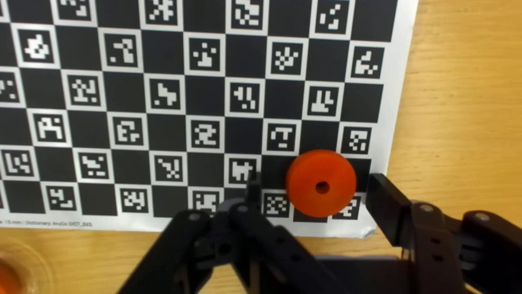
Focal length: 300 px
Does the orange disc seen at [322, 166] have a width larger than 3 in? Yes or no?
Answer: No
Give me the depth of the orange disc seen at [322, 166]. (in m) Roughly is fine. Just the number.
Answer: 0.15
